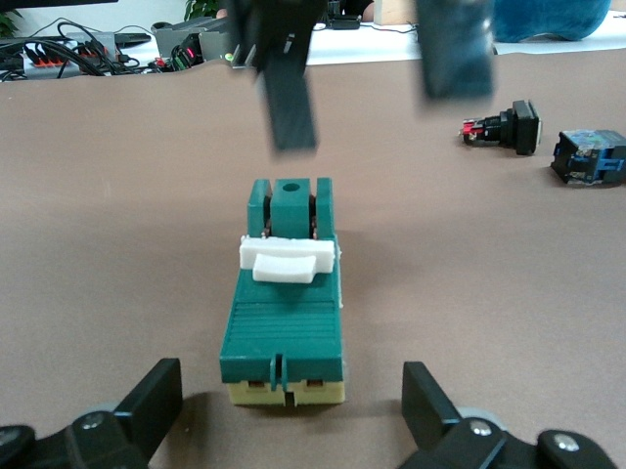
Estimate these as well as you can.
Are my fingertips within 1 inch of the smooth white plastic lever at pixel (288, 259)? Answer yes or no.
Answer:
No.
